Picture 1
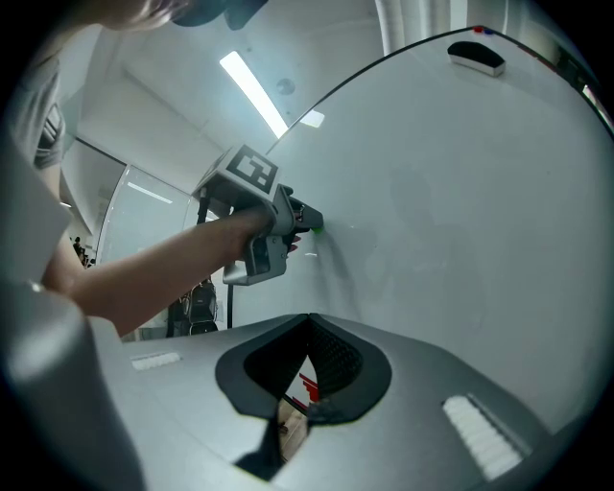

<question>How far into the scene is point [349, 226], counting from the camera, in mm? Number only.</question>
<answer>241</answer>
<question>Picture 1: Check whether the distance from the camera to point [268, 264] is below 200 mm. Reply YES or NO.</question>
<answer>YES</answer>
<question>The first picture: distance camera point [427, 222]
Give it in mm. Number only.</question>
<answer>155</answer>
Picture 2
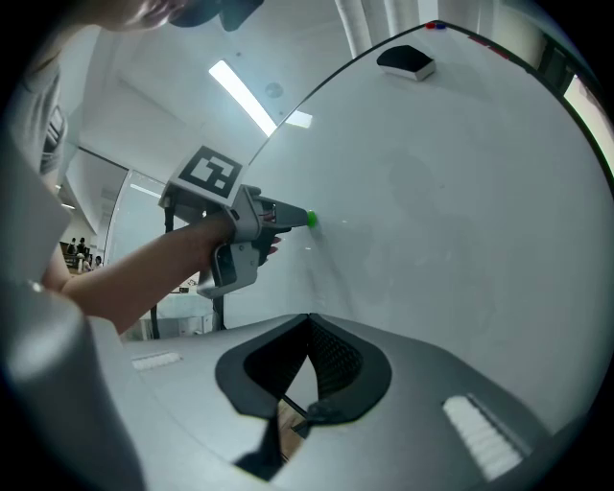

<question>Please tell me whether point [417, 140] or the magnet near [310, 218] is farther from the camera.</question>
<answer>magnet near [310, 218]</answer>
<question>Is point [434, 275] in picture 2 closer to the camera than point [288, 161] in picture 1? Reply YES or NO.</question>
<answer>YES</answer>
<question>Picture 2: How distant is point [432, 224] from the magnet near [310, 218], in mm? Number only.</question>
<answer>188</answer>
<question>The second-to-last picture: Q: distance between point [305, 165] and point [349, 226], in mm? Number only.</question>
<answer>239</answer>
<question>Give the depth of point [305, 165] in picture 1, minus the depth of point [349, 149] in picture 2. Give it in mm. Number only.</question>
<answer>147</answer>
